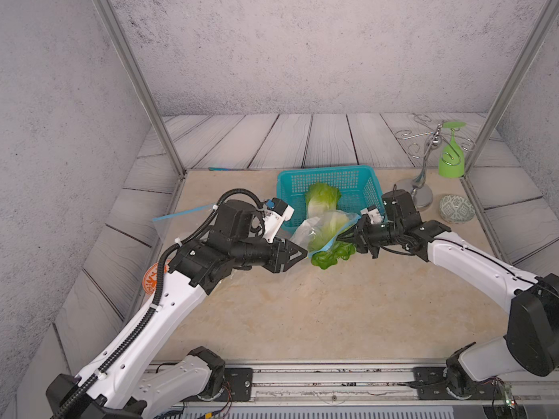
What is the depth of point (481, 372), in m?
0.60
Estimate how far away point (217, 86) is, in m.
1.00
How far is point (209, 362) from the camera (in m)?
0.65
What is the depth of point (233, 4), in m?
0.82
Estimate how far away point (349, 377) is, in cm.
76.0
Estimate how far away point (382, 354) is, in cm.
79.8
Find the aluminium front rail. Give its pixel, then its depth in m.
(295, 382), 0.760 m
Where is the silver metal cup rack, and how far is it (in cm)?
(428, 131), 93.2 cm
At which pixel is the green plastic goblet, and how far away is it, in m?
(452, 160), 0.868 m
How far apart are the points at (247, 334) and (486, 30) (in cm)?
109.5
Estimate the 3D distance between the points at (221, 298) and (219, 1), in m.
0.84
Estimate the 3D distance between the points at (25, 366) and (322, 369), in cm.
63.0
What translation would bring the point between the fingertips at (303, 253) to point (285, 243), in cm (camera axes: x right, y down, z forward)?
-3.5, -3.5, -6.7
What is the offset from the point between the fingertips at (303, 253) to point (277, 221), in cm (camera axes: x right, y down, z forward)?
-5.3, -7.9, -5.9
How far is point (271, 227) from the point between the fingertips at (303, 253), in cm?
11.2
